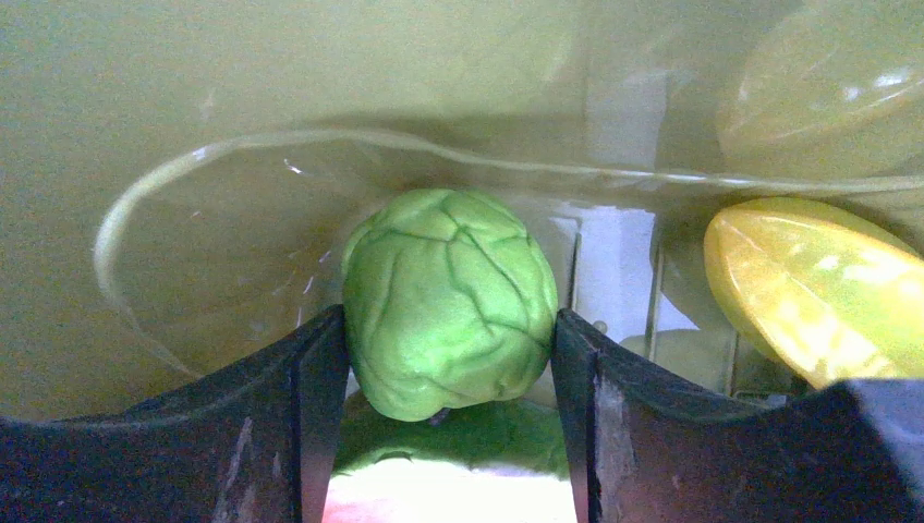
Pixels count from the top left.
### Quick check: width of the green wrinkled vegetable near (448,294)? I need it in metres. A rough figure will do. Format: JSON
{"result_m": 0.06}

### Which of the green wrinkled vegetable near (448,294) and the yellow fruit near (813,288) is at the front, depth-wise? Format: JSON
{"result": "green wrinkled vegetable"}

